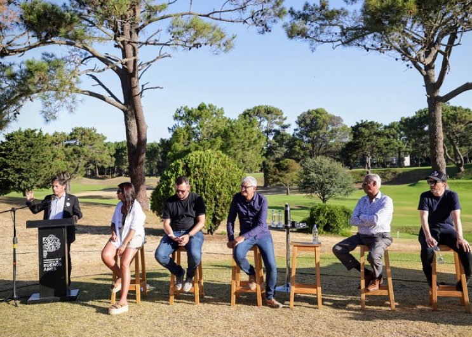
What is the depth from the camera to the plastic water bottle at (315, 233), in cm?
648.0
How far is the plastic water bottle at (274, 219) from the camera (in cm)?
735.5
